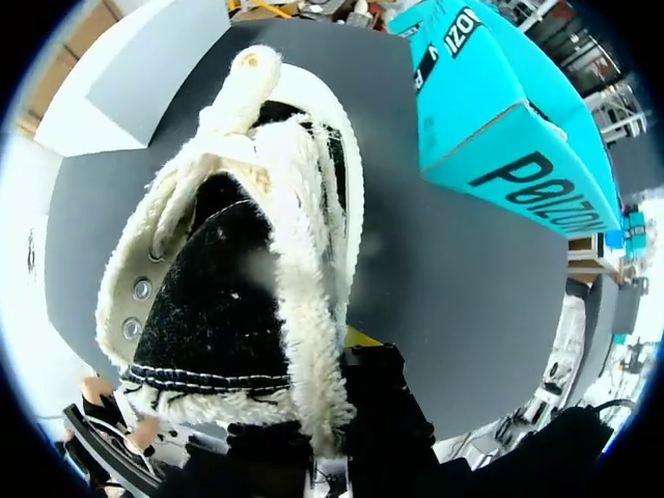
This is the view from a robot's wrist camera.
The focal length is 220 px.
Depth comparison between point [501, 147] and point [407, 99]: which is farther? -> It's point [407, 99].
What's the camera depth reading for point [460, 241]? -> Estimated at 22.6 cm.
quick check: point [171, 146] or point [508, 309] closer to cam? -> Point [171, 146] is closer to the camera.
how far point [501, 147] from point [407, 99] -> It's about 16.5 cm.
